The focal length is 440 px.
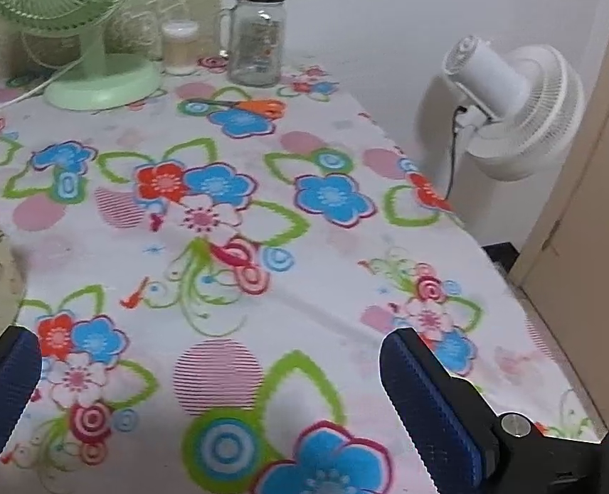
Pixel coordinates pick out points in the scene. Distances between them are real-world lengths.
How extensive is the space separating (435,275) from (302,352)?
14.4 centimetres

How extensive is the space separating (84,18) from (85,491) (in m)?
0.471

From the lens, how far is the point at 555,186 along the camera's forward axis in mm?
1210

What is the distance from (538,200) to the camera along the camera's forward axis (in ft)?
4.265

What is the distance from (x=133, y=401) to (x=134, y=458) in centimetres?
3.9

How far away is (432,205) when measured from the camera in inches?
17.42

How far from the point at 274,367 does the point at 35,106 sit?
48.2 cm

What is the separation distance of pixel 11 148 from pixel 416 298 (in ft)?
1.478

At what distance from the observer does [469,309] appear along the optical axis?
1.138ft

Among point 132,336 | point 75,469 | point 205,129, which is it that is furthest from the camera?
point 205,129

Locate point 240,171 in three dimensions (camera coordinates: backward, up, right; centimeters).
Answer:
(-43.5, 7.6, -6.4)

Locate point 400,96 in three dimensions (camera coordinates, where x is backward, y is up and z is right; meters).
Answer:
(-0.862, 0.305, 0.209)

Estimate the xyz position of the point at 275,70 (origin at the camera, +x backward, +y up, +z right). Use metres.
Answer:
(-0.587, 0.249, -0.034)

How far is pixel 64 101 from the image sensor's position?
491 millimetres

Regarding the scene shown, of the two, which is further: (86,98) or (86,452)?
(86,98)

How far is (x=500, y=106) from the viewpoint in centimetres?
72.4

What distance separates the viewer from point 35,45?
1.791 ft

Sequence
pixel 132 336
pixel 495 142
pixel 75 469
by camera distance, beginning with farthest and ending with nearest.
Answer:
pixel 495 142 > pixel 132 336 > pixel 75 469

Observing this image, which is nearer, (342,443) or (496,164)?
(342,443)

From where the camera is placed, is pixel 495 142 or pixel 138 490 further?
pixel 495 142

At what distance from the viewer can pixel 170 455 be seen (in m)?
0.226

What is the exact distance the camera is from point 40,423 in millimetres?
218

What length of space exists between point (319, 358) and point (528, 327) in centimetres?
19.1
